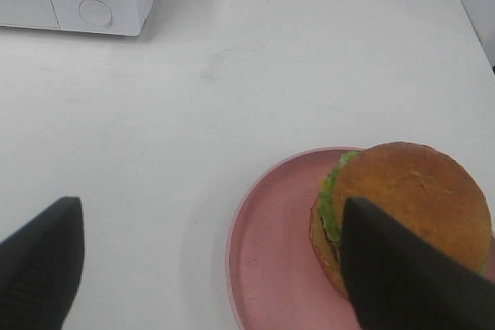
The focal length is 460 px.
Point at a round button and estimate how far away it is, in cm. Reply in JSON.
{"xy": [95, 12], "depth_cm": 50.3}
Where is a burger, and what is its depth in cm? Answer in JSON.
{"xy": [413, 181], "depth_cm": 25.4}
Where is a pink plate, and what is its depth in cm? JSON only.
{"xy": [286, 305], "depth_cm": 32.9}
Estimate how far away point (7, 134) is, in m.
0.441
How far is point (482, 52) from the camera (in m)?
0.527
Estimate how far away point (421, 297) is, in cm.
8.2
